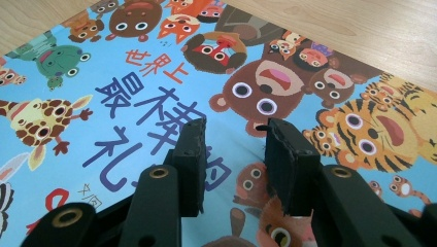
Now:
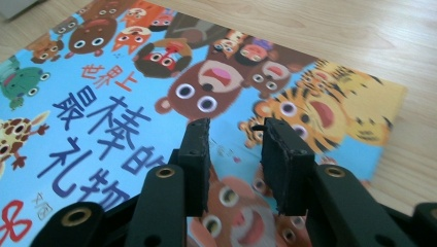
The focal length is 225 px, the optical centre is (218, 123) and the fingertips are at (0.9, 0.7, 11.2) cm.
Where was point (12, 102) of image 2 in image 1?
[50, 81]
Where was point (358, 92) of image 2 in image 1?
[427, 111]
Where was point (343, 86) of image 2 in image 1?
[411, 104]
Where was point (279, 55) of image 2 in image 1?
[341, 63]
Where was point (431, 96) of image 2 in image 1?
out of view
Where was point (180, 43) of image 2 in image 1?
[233, 38]
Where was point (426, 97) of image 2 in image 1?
out of view
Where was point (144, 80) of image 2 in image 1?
[196, 73]
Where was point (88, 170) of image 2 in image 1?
[138, 164]
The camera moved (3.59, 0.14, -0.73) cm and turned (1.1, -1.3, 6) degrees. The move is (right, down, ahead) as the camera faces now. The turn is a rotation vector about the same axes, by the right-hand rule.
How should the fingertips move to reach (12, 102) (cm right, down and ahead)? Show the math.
In image 1: (50, 81)
Lens distortion: small
Corrected for the turn = (50, 81) rotated by (-1.1, 1.3, -6) degrees = (55, 103)
Disparity in x = 55 − 12 = 43 px
Pixels from centre = 55 − 218 = -163 px
Depth = (focal length × move right − pixels from centre × move ahead) ÷ disparity = (225 × 3.59 − (-163) × (-0.73)) ÷ 43 = (807.75 − 118.99) ÷ 43 = 688.76 ÷ 43 = 16.0 cm
Right of the camera ≈ -14.8 cm
Down from the camera ≈ -1.5 cm
Offset = (right, down, depth) − fingertips = (-14.8, -1.5, 16.0) − (0.9, 0.7, 11.2) = (-15.7, -2.2, 4.8) cm
Is that point where the fingertips would close? no
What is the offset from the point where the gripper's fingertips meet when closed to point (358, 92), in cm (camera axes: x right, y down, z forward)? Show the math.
In image 1: (427, 111)
Lens distortion: small
Corrected for the turn = (427, 111) rotated by (-1.1, 1.3, -6) degrees = (434, 93)
Disparity in x = 434 − 358 = 76 px
Pixels from centre = 434 − 218 = 216 px
Depth = (focal length × move right − pixels from centre × move ahead) ÷ disparity = (225 × 3.59 − 216 × (-0.73)) ÷ 76 = (807.75 − (-157.68)) ÷ 76 = 965.43 ÷ 76 = 12.7 cm
Right of the camera = (x − centre x) × depth ÷ focal length = (358 − 218) × 12.7 ÷ 225 = 7.9 cm
Down from the camera = (y − centre y) × depth ÷ focal length = (92 − 123) × 12.7 ÷ 225 = -1.7 cm
Offset = (right, down, depth) − fingertips = (7.9, -1.7, 12.7) − (0.9, 0.7, 11.2) = (7.0, -2.4, 1.5) cm
Is that point where the fingertips would close? no
